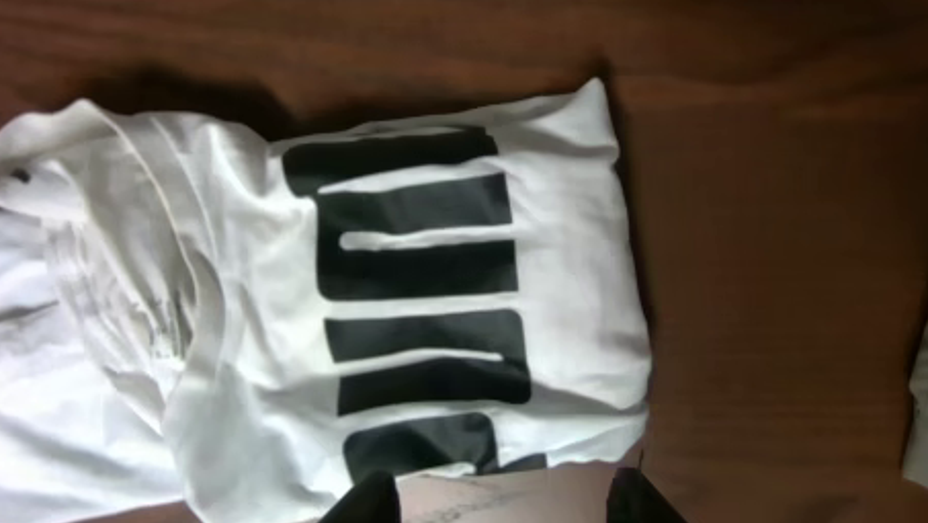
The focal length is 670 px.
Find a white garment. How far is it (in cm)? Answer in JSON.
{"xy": [261, 323], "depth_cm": 28.5}
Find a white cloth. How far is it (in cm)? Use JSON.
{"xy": [7, 448], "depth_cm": 31.6}
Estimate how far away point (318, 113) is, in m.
0.301
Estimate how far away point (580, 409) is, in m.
0.291
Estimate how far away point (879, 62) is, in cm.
29.4
